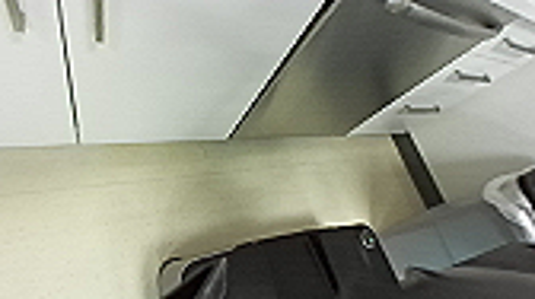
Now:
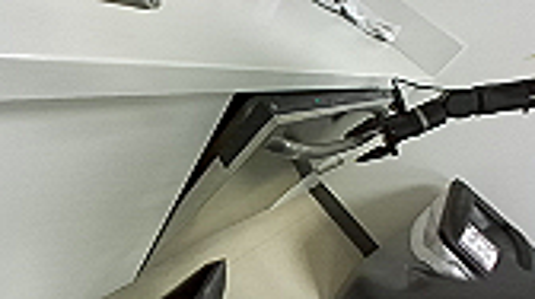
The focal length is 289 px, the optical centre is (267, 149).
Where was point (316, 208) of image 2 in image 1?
[393, 153]
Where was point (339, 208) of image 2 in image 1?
[417, 158]
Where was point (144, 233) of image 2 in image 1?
[246, 95]
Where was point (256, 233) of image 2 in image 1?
[328, 153]
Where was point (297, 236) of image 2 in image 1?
[366, 170]
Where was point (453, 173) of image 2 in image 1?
out of view
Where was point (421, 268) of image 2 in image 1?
[484, 209]
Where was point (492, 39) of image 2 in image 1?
out of view
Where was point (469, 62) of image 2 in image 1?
out of view
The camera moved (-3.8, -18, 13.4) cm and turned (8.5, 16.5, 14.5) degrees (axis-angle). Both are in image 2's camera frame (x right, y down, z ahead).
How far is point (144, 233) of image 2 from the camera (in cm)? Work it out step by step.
In image 1: (246, 95)
Lens distortion: small
Without the rotation = (246, 95) rotated by (-8.5, -16.5, -14.5) degrees = (151, 154)
Parallax in y = 154 − 233 = -79 px
Pixels from centre = 154 − 149 = 5 px
Depth = (focal length × move down − pixels from centre × move ahead) ÷ parallax = (289 × (-18) − 5 × 13.4) ÷ (-79) = (-5202 − 67) ÷ (-79) = -5269 ÷ (-79) = 66.7 cm
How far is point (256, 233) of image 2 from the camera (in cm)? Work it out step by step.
In image 1: (328, 153)
Lens distortion: small
Without the rotation = (328, 153) rotated by (-8.5, -16.5, -14.5) degrees = (249, 191)
Parallax in y = 191 − 233 = -42 px
Pixels from centre = 191 − 149 = 42 px
Depth = (focal length × move down − pixels from centre × move ahead) ÷ parallax = (289 × (-18) − 42 × 13.4) ÷ (-42) = (-5202 − 562.8) ÷ (-42) = -5764.8 ÷ (-42) = 137.3 cm
